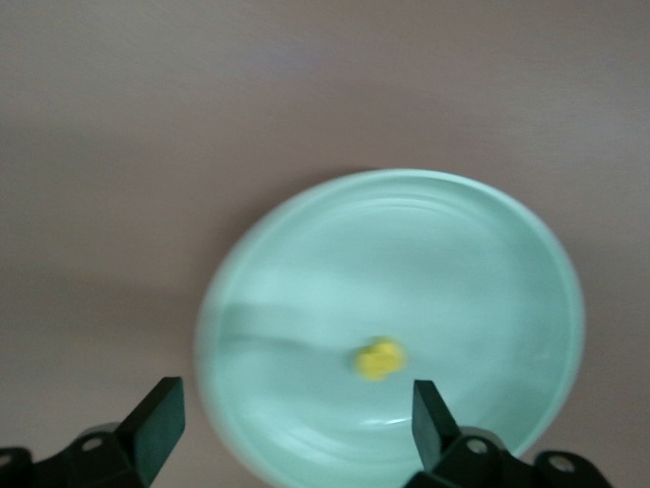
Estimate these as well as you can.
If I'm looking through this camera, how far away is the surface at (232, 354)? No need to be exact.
Approximately 0.21 meters

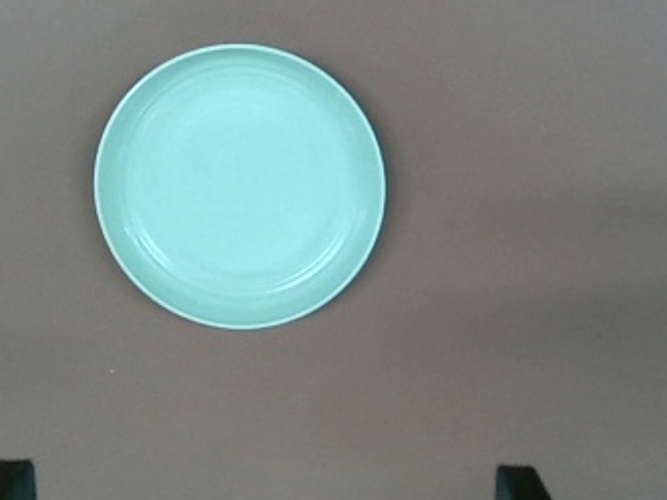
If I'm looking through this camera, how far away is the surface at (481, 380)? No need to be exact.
Approximately 0.60 meters

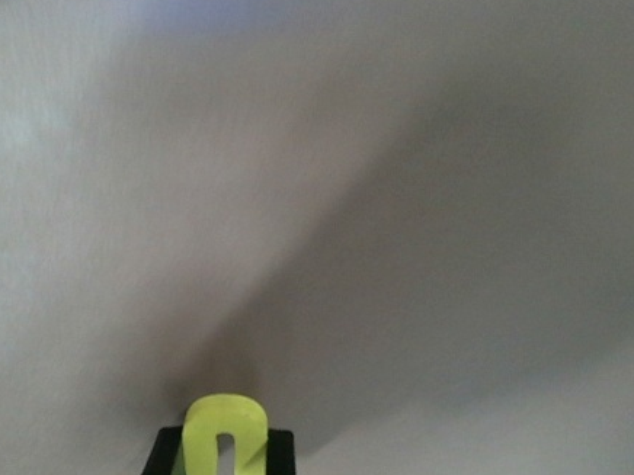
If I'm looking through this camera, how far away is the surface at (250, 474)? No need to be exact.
Approximately 0.15 meters

